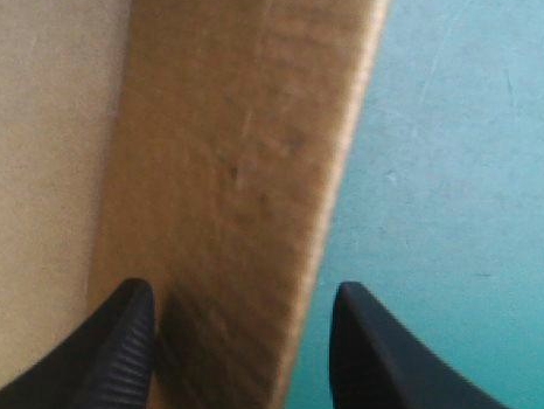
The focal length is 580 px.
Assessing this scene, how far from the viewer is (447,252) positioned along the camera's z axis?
20.3 centimetres

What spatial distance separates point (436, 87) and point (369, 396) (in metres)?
0.12

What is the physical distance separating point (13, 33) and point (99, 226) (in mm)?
65

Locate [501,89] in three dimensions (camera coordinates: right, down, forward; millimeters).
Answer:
(73, -37, 189)

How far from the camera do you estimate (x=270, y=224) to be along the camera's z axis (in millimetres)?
98

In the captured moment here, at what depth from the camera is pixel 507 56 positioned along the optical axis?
0.612 feet

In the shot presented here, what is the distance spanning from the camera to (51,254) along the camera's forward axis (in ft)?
0.62

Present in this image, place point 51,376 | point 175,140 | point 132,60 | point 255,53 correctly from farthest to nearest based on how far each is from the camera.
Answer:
point 132,60 → point 175,140 → point 255,53 → point 51,376

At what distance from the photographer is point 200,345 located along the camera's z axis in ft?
0.39

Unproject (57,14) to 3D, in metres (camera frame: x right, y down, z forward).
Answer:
(-0.064, -0.057, 0.168)

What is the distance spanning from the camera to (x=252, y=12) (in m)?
0.10

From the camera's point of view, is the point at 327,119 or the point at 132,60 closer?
the point at 327,119

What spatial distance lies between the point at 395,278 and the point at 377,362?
0.12 m

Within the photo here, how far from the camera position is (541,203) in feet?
0.66

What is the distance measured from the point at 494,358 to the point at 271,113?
15.7cm

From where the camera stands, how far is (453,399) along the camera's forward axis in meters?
0.08

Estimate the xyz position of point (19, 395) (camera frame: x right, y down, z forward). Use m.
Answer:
(-0.033, 0.025, 0.076)

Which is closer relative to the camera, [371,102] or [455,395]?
[455,395]

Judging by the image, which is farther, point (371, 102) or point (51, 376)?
point (371, 102)

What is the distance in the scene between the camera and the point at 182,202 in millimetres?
128

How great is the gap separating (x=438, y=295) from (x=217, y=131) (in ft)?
0.40

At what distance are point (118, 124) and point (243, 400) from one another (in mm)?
101

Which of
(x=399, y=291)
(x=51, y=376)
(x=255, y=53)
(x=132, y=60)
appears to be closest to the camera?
(x=51, y=376)
